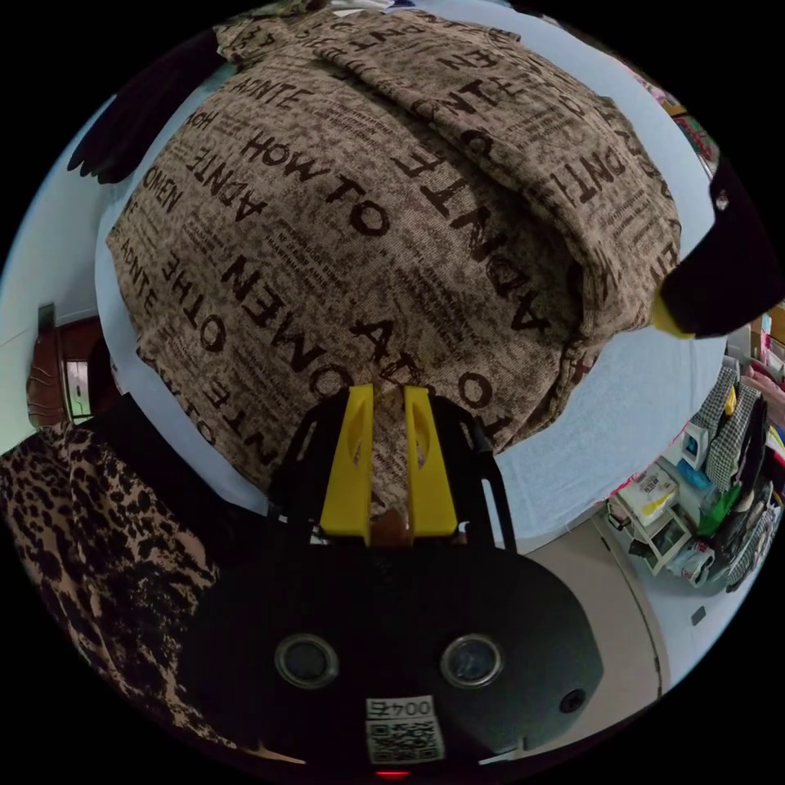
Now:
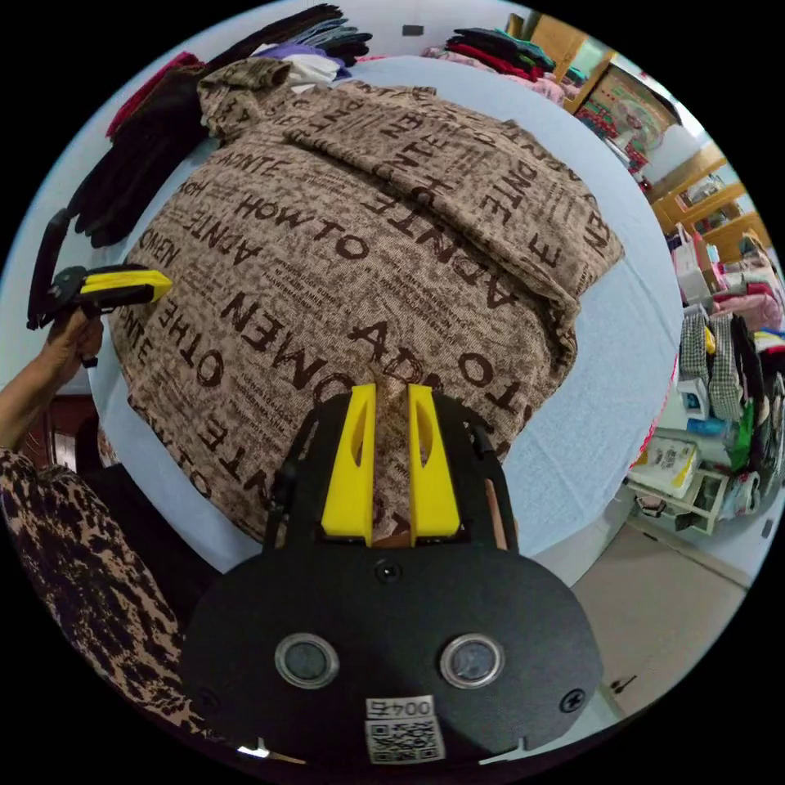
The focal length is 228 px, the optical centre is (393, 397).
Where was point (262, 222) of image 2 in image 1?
[269, 170]
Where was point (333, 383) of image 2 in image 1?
[330, 372]
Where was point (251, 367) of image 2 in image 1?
[252, 341]
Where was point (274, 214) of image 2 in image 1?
[283, 160]
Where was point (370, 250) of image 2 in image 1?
[390, 226]
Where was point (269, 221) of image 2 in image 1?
[277, 168]
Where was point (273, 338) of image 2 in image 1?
[273, 315]
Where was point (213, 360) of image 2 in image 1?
[215, 325]
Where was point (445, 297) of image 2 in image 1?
[466, 305]
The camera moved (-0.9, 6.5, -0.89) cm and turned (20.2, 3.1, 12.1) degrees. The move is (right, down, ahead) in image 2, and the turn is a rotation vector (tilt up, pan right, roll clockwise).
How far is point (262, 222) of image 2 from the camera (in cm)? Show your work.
Match in image 1: (269, 170)
Lens distortion: too large to triangulate
Depth by eye ≈ 17.1 cm
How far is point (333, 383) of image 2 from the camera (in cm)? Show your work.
Match in image 1: (330, 372)
Lens distortion: small
With the camera's turn undone = (330, 372) rotated by (-20.2, -3.1, -12.1) degrees = (319, 469)
Disparity in y = 469 - 383 = 86 px
Pixels from centre = 469 - 397 = 72 px
Depth = (focal length · move down - pixels from centre · move ahead) / disparity = (228 · 6.5 - 72 · (-0.89)) / 86 = (1482 - (-64.08)) / 86 = 1546.08 / 86 = 18.0 cm
